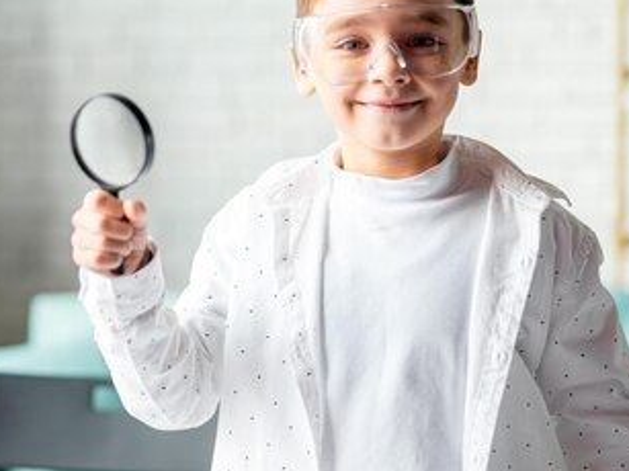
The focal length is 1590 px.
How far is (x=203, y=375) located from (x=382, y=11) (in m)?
0.46

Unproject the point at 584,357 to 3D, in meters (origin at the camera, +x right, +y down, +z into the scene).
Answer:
(0.31, 0.14, 1.81)

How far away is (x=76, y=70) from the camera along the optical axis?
481 centimetres

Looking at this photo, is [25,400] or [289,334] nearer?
[289,334]

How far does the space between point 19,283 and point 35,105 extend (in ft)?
1.82

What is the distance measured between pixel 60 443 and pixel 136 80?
2.37 m

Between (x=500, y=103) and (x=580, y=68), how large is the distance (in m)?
0.23

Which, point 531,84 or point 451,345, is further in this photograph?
point 531,84

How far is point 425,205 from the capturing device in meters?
1.82

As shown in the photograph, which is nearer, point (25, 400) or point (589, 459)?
point (589, 459)

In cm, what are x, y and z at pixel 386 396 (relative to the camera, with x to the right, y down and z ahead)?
(8, 18, 176)

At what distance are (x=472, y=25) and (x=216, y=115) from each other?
2.88 metres

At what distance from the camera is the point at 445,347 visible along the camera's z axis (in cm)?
176

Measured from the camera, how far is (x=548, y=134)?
4.36 meters

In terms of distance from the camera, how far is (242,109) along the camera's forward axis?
15.2 feet

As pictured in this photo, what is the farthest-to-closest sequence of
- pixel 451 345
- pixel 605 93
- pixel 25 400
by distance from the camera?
pixel 605 93, pixel 25 400, pixel 451 345

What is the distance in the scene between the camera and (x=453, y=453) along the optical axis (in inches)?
69.4

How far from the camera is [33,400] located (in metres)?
2.51

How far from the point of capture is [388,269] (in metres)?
1.80

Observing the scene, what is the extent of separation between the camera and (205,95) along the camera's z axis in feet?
15.3

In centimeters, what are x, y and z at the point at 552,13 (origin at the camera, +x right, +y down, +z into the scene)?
(64, -60, 432)

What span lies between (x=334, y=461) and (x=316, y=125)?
2821 millimetres

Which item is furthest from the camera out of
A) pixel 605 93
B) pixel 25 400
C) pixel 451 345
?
pixel 605 93
